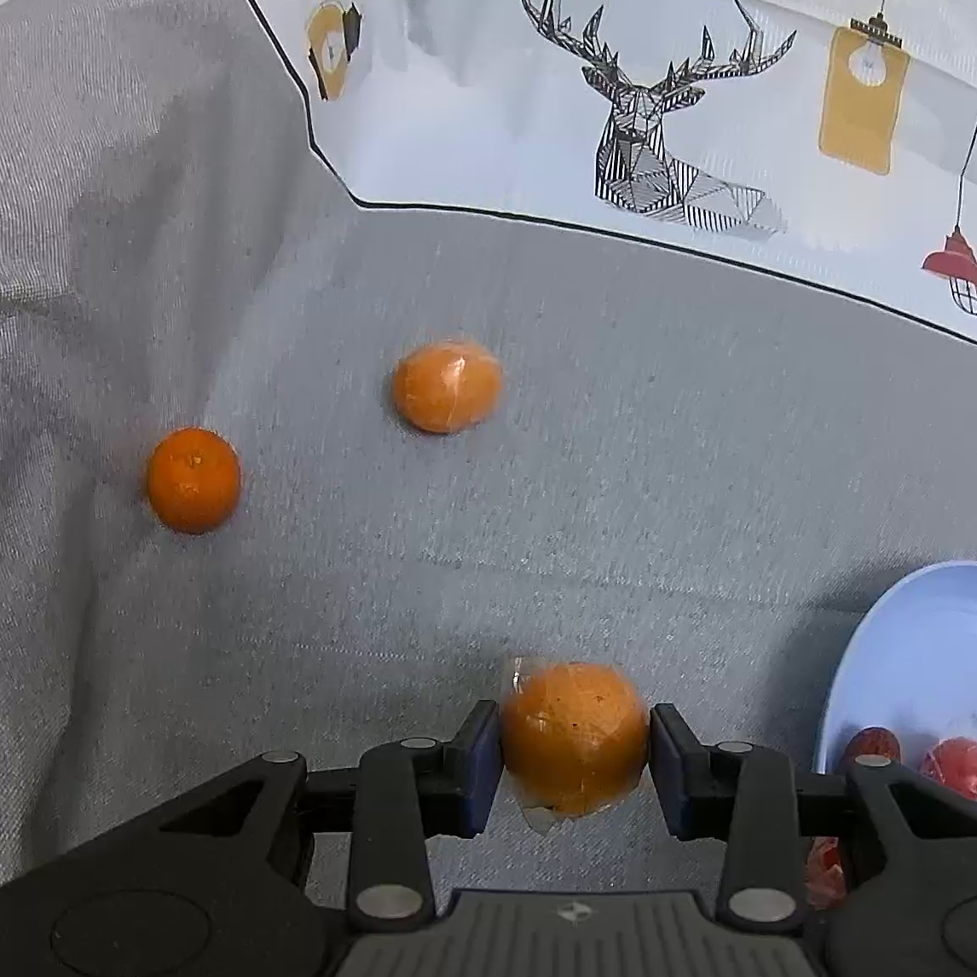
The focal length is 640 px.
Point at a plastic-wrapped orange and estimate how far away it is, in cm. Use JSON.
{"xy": [577, 731], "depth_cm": 13.1}
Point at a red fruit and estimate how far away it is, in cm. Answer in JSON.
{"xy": [956, 761], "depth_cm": 19.6}
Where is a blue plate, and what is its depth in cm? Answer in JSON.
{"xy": [946, 654], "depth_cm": 23.9}
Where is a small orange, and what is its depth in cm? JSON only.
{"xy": [193, 465], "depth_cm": 18.9}
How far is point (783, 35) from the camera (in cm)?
30.5
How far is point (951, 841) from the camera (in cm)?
6.4
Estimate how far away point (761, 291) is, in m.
0.32
